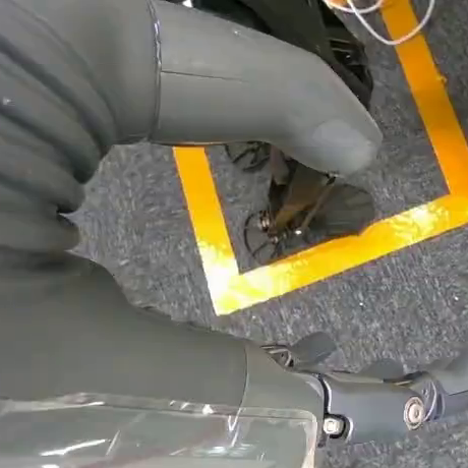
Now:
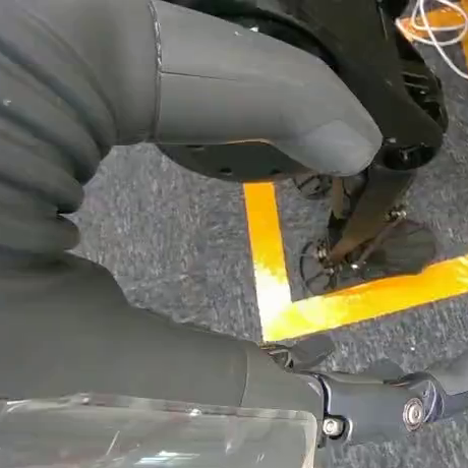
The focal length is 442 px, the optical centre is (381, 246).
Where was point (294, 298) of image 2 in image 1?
[242, 270]
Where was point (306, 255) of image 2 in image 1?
[250, 227]
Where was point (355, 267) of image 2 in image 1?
[299, 233]
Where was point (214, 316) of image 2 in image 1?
[162, 298]
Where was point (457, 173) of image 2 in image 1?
[386, 135]
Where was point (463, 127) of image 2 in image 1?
[388, 92]
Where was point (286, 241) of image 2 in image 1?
[227, 216]
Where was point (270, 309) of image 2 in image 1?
[218, 284]
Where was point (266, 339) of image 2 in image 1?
[218, 312]
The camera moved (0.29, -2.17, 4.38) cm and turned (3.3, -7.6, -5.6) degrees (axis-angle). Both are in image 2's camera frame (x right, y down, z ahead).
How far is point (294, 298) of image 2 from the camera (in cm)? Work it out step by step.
In image 1: (242, 270)
Lens distortion: small
With the camera's turn undone = (242, 270) rotated by (-3.3, 7.6, 5.6) degrees = (301, 284)
Shift in y = 284 - 298 = -14 px
Pixels from centre = 284 - 246 = 38 px
Depth = (focal length * move down - pixels from centre * move ahead) / shift = (442 * (-2.17) - 38 * 4.38) / (-14) = (-959.14 - 166.44) / (-14) = -1125.58 / (-14) = 80.4 cm
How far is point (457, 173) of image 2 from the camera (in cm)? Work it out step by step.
In image 1: (386, 135)
Lens distortion: small
With the camera's turn undone = (386, 135) rotated by (-3.3, 7.6, 5.6) degrees = (454, 164)
Shift in y = 164 - 173 = -9 px, too small to triangulate
Depth ~ 81.0 cm
